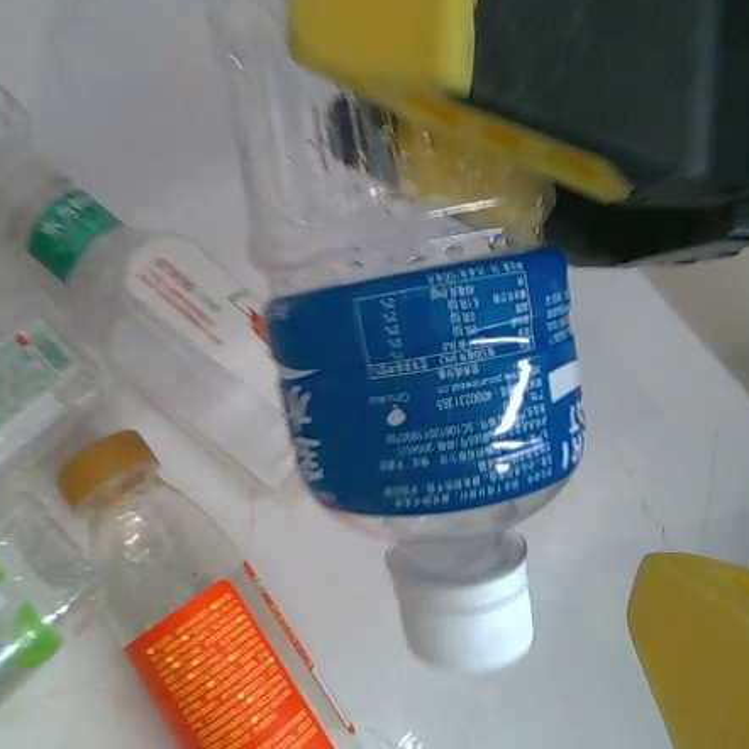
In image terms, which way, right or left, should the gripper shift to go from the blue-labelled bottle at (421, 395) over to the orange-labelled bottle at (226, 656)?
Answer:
Left
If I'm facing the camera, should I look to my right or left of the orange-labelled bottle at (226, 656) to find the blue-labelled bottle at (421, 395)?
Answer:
Left
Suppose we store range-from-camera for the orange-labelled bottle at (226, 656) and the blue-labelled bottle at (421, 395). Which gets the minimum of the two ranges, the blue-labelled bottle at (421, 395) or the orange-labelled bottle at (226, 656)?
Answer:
The blue-labelled bottle
